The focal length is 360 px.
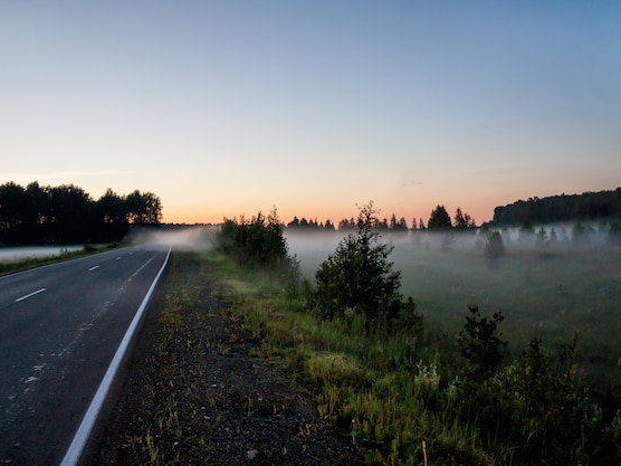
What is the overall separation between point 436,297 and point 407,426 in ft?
57.4

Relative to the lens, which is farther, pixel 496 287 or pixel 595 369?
pixel 496 287

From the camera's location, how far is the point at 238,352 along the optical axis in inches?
268

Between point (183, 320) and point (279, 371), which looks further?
point (183, 320)

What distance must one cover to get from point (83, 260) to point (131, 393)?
26716 mm

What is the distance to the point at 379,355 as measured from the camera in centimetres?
701

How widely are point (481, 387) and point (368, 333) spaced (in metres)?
4.17

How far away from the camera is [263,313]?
988cm

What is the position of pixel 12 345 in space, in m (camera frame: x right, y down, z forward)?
(-5.67, 2.15, 6.88)

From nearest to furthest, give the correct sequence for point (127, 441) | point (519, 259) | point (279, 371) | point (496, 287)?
1. point (127, 441)
2. point (279, 371)
3. point (496, 287)
4. point (519, 259)

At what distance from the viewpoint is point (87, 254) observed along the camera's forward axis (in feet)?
122

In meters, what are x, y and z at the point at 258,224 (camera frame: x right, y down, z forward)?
(-3.31, -0.55, 23.08)

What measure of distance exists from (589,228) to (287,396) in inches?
1592

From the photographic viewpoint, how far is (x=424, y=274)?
2975 cm

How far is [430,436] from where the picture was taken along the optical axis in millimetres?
3973

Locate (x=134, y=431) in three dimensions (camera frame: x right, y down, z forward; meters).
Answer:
(-1.90, 2.15, 3.92)

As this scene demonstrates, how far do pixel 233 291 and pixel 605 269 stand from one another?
25.2 meters

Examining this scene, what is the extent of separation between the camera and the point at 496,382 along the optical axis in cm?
572

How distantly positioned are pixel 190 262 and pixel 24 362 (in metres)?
22.2

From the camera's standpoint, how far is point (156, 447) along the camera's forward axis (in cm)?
359

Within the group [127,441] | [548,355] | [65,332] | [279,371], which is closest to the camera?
[127,441]

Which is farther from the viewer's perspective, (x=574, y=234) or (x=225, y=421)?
(x=574, y=234)

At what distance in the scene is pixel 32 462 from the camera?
335 centimetres
